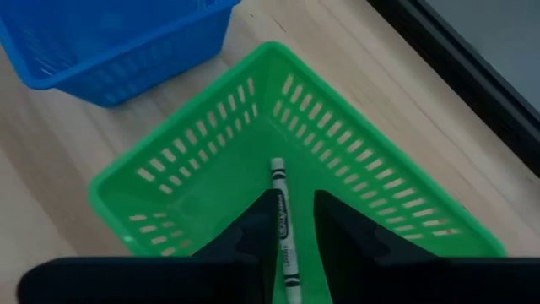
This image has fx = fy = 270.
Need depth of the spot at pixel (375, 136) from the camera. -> Roughly 0.132 m
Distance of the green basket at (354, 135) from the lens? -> Roughly 0.141 m
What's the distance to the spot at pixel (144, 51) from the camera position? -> Roughly 0.141 m
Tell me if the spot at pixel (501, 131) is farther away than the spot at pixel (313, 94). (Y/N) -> Y
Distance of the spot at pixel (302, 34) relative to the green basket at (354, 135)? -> Roughly 0.110 m
